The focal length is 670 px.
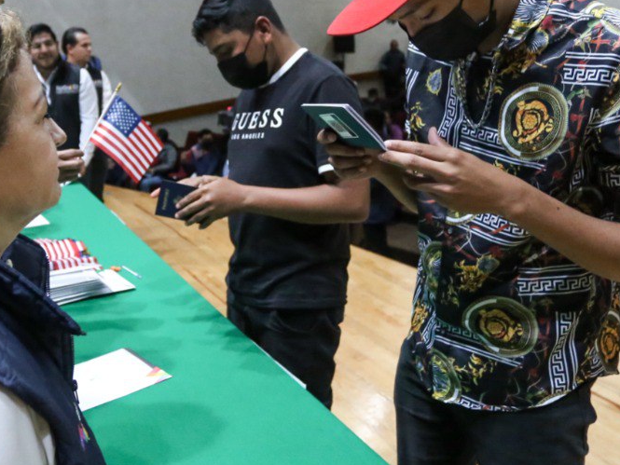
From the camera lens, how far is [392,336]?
3.53 metres

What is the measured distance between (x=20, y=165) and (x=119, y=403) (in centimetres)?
78

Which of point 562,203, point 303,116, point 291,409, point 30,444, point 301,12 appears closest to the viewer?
point 30,444

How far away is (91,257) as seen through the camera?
2162 millimetres

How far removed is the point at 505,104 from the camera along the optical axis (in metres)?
1.16

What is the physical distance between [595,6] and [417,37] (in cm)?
28

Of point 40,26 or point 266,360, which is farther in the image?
point 40,26

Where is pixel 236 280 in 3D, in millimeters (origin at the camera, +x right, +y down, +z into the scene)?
(-204, 128, 1835)

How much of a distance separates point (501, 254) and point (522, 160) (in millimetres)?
161

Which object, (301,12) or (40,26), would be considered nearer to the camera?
(40,26)

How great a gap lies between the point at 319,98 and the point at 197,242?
3.35 metres

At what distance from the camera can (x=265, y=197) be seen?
5.25 ft

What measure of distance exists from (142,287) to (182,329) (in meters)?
0.34

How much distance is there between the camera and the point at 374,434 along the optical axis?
270 centimetres

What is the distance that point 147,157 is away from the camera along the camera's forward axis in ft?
7.33

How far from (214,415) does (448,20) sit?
85 cm

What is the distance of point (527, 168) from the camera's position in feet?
3.72

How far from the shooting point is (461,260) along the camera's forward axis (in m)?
1.22

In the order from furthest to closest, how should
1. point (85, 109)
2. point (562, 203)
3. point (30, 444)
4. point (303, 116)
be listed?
point (85, 109) → point (303, 116) → point (562, 203) → point (30, 444)

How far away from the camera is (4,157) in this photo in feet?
2.23

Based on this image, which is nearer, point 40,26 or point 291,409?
point 291,409

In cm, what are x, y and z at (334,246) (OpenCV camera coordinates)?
(6, 3, 178)

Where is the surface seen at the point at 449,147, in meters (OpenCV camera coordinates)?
(0.21, -0.13, 1.05)
